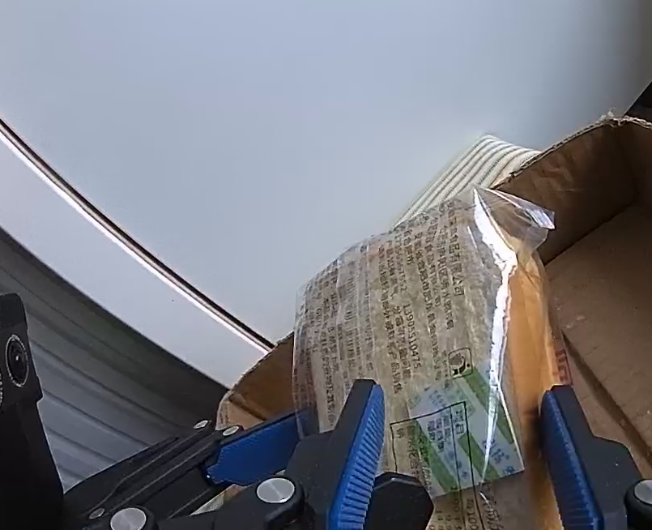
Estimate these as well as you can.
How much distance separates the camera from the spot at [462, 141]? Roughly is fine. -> 37cm
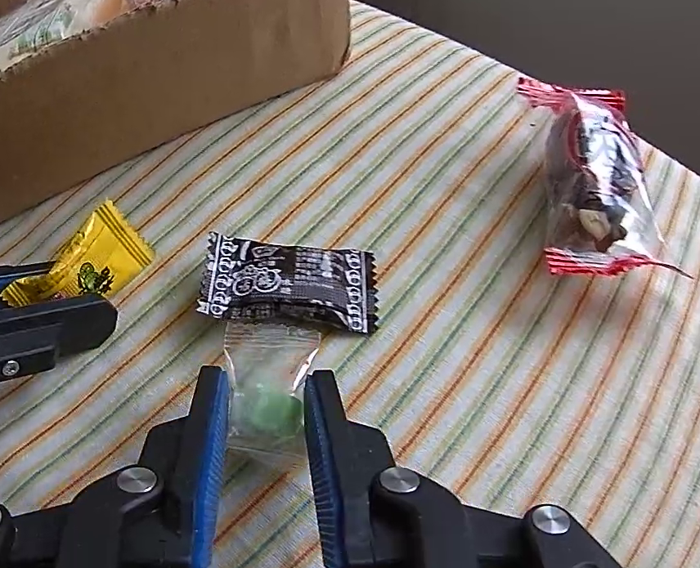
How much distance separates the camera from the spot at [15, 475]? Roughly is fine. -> 11cm
